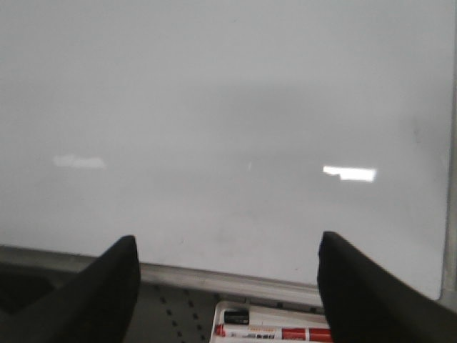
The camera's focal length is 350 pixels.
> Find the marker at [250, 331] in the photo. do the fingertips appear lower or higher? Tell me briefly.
In the photo, the fingertips appear higher than the marker at [250, 331].
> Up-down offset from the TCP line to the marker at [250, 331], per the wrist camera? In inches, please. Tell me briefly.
About 10.7 inches down.
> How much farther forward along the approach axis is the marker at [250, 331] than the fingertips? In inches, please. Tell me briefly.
9.1 inches along the approach axis.
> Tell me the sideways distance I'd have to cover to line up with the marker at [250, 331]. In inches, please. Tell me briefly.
Best guess: 1.0 inches to the right.
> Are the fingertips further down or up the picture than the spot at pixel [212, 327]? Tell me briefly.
The fingertips are further up in the picture.
